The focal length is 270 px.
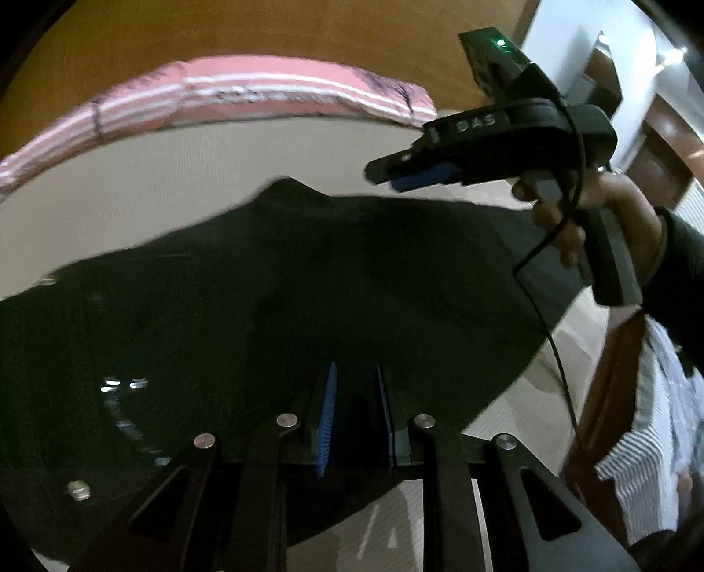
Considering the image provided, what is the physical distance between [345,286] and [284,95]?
0.358m

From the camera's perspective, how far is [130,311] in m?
0.122

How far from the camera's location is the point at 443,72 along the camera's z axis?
537 mm

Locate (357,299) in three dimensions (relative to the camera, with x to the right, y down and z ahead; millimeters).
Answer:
(3, 1, 180)

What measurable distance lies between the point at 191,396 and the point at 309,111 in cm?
45.5

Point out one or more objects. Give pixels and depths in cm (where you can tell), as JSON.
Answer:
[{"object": "wooden headboard", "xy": [263, 31]}, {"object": "beige mattress", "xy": [131, 185], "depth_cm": 19.6}, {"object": "small peak", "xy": [286, 182]}]

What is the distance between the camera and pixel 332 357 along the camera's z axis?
0.496ft

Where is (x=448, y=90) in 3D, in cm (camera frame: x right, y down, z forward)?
(28.0, -60.8, 58.9)

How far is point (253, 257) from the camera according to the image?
0.172 metres

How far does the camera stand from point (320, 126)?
1.239ft

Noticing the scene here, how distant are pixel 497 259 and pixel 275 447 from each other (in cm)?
29.0

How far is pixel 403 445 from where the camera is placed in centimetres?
6.9

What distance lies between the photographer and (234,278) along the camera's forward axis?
15.9 cm

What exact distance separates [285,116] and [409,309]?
1.290 ft

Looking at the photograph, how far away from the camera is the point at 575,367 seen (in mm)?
224

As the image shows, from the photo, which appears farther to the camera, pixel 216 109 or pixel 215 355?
pixel 216 109

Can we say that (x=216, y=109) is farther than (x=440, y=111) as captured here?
No

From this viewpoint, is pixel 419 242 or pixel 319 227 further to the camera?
pixel 419 242
